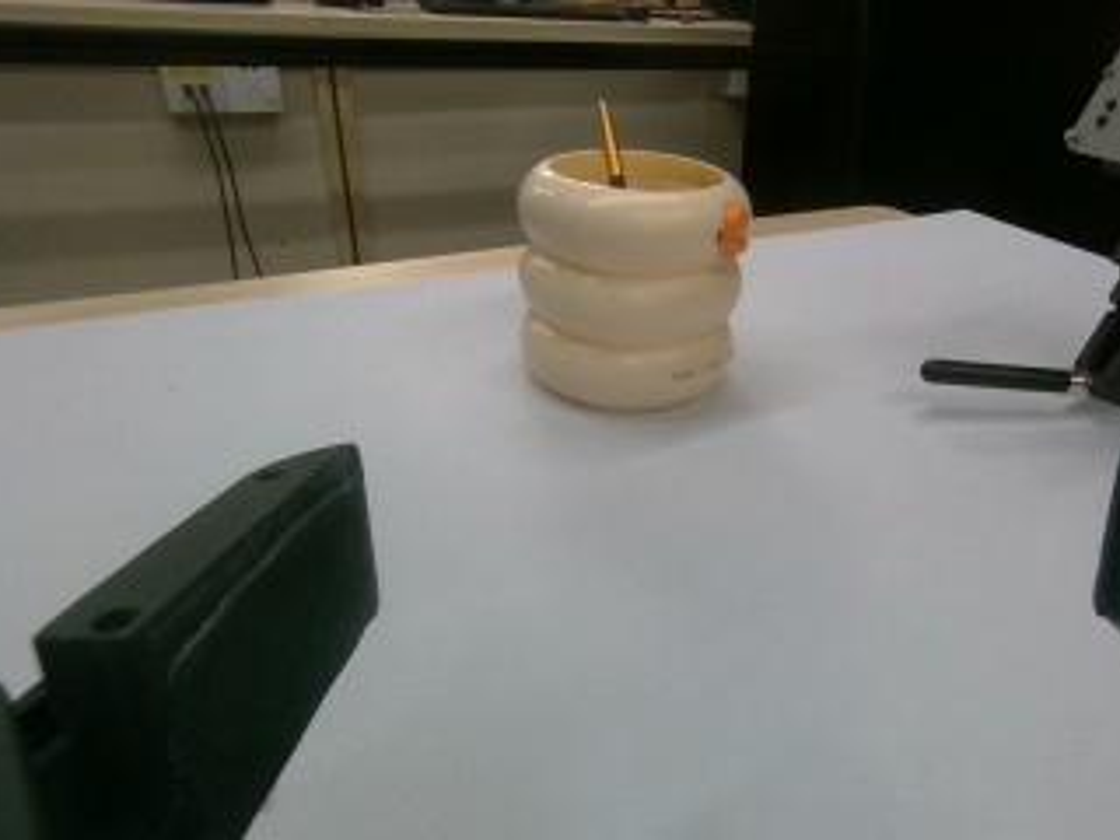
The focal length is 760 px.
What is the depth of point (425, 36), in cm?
103.9
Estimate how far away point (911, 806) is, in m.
0.190
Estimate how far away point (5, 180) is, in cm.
111.5
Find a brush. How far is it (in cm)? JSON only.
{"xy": [992, 372], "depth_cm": 36.0}
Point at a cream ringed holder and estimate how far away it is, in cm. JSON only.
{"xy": [628, 278], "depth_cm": 31.1}
